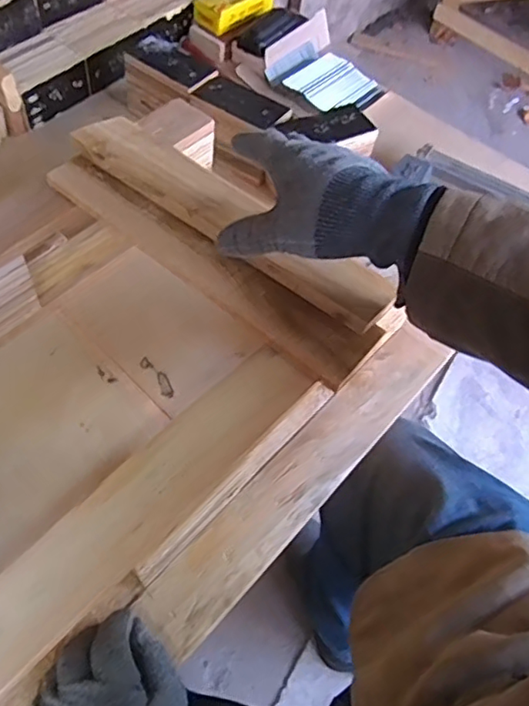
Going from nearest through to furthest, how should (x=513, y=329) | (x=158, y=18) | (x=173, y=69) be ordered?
(x=513, y=329) → (x=173, y=69) → (x=158, y=18)

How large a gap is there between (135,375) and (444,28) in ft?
6.126

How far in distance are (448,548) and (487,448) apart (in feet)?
2.495

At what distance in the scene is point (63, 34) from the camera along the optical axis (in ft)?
2.527

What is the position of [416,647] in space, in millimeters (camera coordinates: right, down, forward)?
(123, 243, 468)

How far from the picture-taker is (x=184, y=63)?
0.744 meters

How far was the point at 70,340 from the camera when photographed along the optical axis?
599 mm

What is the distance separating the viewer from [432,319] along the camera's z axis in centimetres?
41.0

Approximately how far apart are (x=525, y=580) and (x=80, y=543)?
0.393m

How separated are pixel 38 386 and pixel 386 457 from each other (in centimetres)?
41.0

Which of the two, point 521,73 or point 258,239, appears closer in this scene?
point 258,239

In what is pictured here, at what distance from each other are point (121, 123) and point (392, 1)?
1726 millimetres

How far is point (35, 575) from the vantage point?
1.185 ft

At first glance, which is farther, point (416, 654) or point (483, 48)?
point (483, 48)

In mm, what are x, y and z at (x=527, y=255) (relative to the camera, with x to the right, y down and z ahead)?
(157, -58, 351)

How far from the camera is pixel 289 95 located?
0.838 metres

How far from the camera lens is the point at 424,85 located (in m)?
1.836

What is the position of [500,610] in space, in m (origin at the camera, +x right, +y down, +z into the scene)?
(0.203, 0.224, 0.501)

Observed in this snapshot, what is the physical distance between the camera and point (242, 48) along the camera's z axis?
85.2 cm

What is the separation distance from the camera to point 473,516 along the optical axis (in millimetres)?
602

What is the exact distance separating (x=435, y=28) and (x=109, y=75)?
60.68 inches

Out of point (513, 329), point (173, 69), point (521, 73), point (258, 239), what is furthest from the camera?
point (521, 73)

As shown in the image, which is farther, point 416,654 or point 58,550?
point 416,654
